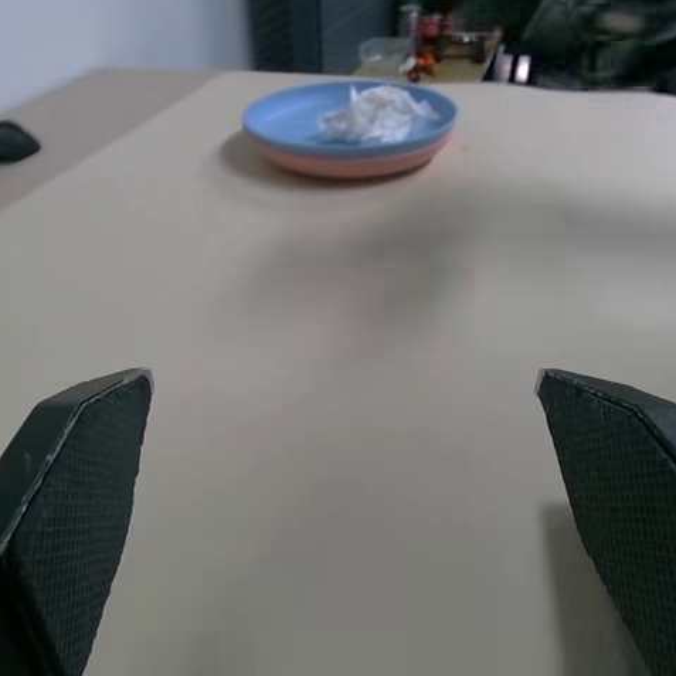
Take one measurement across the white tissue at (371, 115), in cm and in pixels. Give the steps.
Physical size ≈ 10.4 cm
Endpoints: (325, 115), (437, 115)
Size in pixels = 437 - 325 = 112 px
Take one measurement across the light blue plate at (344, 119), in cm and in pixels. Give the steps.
Physical size ≈ 18.5 cm
Endpoints: (244, 119), (455, 119)
Size in pixels = 455 - 244 = 211 px
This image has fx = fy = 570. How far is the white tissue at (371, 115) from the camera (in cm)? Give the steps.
Depth = focal length × physical size / size in pixels = 570 × 10.4 / 112 = 52.9 cm
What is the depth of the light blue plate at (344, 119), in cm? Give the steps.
Depth = focal length × physical size / size in pixels = 570 × 18.5 / 211 = 50.0 cm
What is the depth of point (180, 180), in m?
0.478
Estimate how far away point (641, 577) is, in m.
0.072
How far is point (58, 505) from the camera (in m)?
0.066
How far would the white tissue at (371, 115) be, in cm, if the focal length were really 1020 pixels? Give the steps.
Depth = focal length × physical size / size in pixels = 1020 × 10.4 / 112 = 94.7 cm
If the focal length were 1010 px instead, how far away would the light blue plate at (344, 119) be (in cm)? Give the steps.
Depth = focal length × physical size / size in pixels = 1010 × 18.5 / 211 = 88.6 cm
